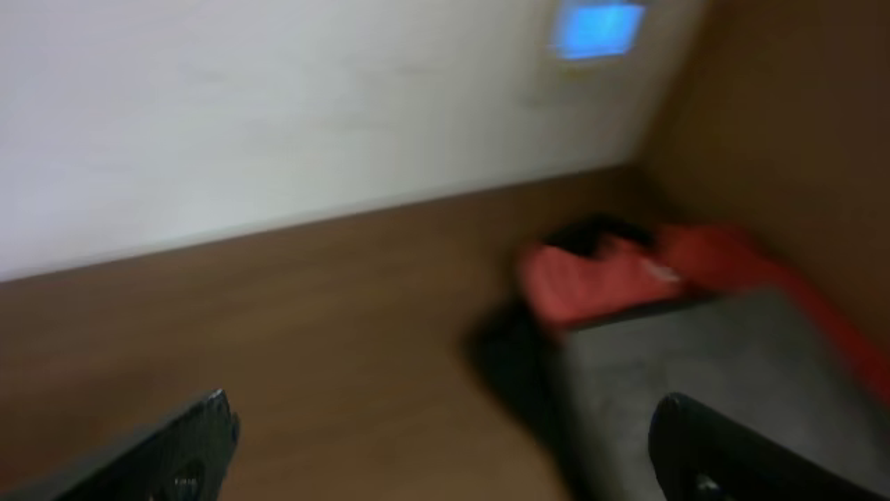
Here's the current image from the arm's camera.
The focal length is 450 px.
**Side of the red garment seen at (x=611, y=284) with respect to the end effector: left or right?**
Right.

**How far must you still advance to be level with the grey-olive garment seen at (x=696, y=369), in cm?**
Close to 26.0 centimeters.

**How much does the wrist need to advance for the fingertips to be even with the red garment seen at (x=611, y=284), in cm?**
I'd say 35.3 centimeters.

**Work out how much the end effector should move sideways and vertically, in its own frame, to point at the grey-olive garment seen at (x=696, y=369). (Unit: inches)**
Move the gripper 9.2 inches right and 7.9 inches down.

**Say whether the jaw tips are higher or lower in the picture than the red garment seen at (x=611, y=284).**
The jaw tips are lower in the picture.

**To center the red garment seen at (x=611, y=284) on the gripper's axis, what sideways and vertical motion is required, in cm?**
To center the red garment seen at (x=611, y=284) on the tool axis, the gripper moves 18.0 centimeters right and 16.4 centimeters down.

